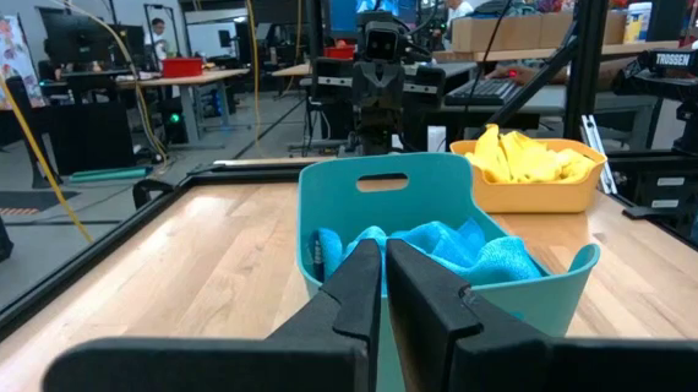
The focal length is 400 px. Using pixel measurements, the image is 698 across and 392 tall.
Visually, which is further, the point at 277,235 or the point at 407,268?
the point at 277,235

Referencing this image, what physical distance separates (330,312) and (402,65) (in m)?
0.578

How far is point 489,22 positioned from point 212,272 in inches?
94.08

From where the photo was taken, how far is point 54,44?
11.893ft

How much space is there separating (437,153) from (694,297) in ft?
0.942

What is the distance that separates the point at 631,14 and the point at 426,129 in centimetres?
211.4

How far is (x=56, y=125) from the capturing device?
3.778 meters

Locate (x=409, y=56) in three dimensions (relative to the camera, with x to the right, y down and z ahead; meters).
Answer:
(0.095, -0.217, 0.620)

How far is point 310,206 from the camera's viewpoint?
1.403 feet

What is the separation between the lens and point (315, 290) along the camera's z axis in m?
0.224

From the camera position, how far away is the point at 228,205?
2.255 ft

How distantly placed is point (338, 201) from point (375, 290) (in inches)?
15.39

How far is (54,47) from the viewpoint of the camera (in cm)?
362.8

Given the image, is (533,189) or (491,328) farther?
(533,189)

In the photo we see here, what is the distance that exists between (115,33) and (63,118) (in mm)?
976

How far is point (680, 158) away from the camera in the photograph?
73.7 centimetres

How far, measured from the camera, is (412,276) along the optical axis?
82mm

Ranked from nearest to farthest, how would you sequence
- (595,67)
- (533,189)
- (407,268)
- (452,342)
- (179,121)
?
(452,342) → (407,268) → (533,189) → (595,67) → (179,121)

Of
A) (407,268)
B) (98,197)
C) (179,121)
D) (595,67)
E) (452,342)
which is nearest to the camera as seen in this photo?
(452,342)

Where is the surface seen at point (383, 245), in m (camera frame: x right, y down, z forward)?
(0.028, 0.039, 0.315)

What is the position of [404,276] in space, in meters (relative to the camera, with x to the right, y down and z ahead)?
(0.012, 0.017, 0.084)

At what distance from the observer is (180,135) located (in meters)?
4.876

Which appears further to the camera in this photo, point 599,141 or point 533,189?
point 599,141
